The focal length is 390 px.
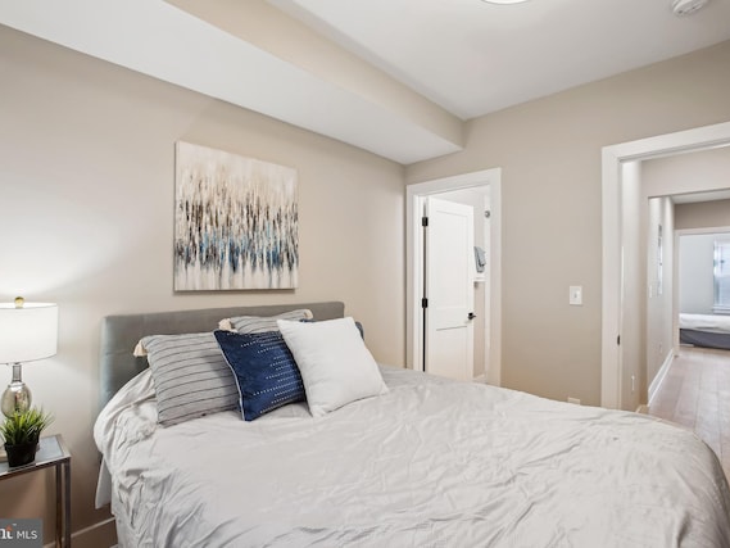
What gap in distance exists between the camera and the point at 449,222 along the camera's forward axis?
3.76 meters

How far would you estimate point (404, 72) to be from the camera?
239 centimetres

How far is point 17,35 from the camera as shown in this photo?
1609 mm

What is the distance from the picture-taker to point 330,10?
183 centimetres

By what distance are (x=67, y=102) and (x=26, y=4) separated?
38cm

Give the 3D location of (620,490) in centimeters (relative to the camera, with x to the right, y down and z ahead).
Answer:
(67, 57, 102)

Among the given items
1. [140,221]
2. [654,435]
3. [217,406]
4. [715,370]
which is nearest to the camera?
[654,435]

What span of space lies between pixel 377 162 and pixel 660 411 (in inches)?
139

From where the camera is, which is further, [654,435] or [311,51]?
[311,51]

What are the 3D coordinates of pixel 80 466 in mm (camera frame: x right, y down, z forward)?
(-1302, 879, 1759)

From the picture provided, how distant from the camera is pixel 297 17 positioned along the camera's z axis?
187 centimetres

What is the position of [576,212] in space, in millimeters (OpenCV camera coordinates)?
(1413, -412, 2575)

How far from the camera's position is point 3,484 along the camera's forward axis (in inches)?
62.0

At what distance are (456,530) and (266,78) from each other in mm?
2072

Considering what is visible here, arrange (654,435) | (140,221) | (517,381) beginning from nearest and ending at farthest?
(654,435) < (140,221) < (517,381)

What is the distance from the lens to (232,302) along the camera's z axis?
7.56ft

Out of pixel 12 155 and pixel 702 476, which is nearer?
pixel 702 476

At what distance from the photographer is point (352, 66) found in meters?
2.17

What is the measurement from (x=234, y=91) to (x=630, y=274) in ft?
10.6

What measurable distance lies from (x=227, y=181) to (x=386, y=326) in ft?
5.93

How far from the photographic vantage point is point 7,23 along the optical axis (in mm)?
1543

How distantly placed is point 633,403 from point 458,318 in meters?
1.58

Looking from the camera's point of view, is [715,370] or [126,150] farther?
[715,370]
